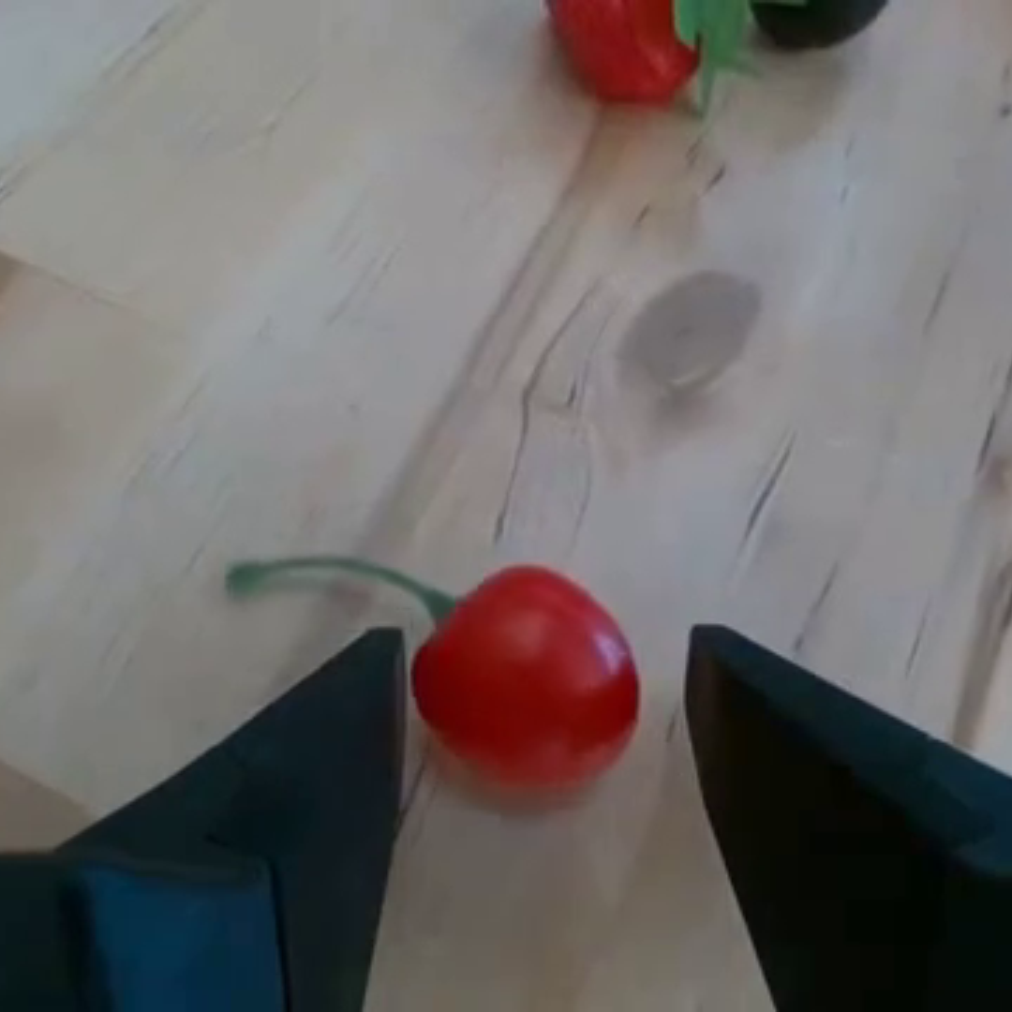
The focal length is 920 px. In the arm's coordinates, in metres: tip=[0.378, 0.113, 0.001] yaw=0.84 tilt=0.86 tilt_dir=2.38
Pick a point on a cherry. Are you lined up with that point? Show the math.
Cherry: pixel (524, 670)
Spot straight below the gripper: (558, 668)
Offset right in the picture ≈ -0.004 m
Offset up in the picture ≈ -0.004 m
Picture right, in the arm's axes = (cos(yaw), sin(yaw)) = (cos(0.84), sin(0.84)) = (0.667, 0.745)
Picture up, in the arm's axes = (-sin(yaw), cos(yaw)) = (-0.745, 0.667)
Move = offset right * picture right + offset up * picture up = -0.004 * (0.667, 0.745) + (-0.004) * (-0.745, 0.667) = (0.000, -0.006) m
Goal = tip + move = (0.378, 0.113) + (0.000, -0.006) = (0.378, 0.107) m
Distance to move = sqrt(0.000^2 + (-0.006)^2) = 0.006 m
Lined up (within 0.02 m)? 0.006 < 0.02, so yes
